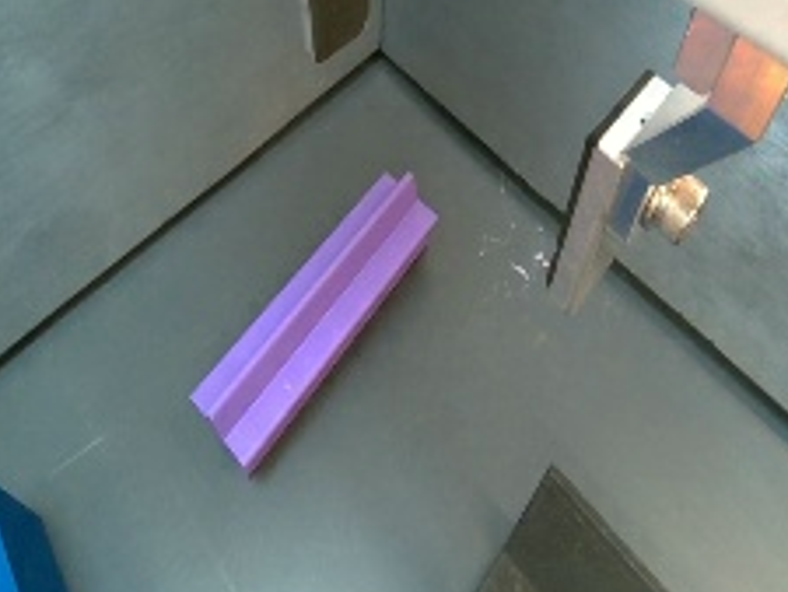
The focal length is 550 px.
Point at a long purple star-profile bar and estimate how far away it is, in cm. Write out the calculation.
Location: (260, 387)
Edges: (287, 288), (351, 343)
Span in pixels = sqrt((351 - 287)**2 + (343 - 288)**2) = 84 px
Actual span ~ 4.3 cm
Distance = focal length * actual span / span in pixels = 550 * 4.3 / 84 = 28.2 cm
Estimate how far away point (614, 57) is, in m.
0.338
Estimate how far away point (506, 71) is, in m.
0.374
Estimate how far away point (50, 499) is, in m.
0.277
